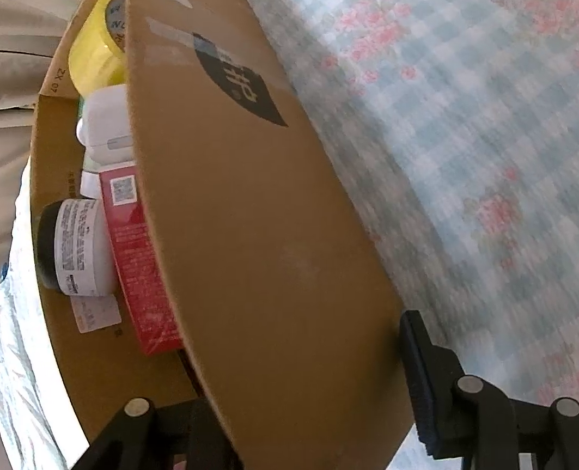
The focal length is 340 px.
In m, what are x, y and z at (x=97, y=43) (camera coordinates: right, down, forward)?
(-0.286, -0.262, 0.362)

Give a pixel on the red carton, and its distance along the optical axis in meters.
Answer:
[136,257], 0.358 meters

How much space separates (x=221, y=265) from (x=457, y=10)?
0.324m

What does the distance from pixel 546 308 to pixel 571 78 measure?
0.689 ft

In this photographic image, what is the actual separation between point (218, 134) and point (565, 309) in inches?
12.27

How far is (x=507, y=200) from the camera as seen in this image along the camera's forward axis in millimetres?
238

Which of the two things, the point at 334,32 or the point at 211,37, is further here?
the point at 334,32

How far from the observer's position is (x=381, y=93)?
307mm

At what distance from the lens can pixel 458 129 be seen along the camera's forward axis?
0.261 metres

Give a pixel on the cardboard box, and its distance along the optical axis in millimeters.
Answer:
(260, 213), 227 millimeters

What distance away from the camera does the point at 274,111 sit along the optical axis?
31.3cm

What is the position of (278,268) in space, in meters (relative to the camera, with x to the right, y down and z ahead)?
(-0.007, 0.021, 0.211)

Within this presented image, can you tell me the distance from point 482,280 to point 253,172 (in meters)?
0.210

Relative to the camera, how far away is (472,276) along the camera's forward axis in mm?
258

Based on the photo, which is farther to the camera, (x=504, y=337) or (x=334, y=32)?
(x=334, y=32)

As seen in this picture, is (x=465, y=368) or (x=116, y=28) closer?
(x=465, y=368)

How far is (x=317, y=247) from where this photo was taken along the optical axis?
0.255 m

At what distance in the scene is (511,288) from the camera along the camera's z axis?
23.7 cm

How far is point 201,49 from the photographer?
0.856 feet
